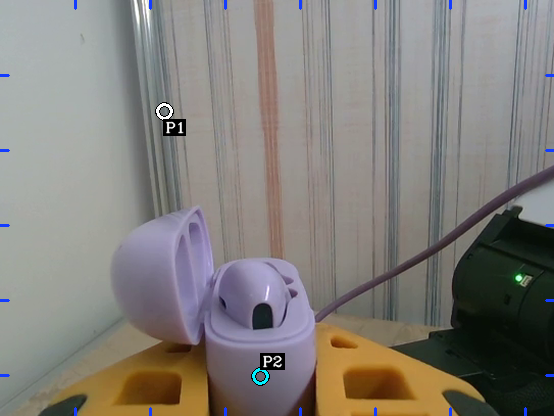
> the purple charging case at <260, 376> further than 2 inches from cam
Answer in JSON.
{"result": true}
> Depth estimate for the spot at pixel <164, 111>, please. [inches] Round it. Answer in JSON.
{"result_in": 33}
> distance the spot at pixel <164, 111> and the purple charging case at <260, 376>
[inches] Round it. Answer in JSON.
{"result_in": 33}
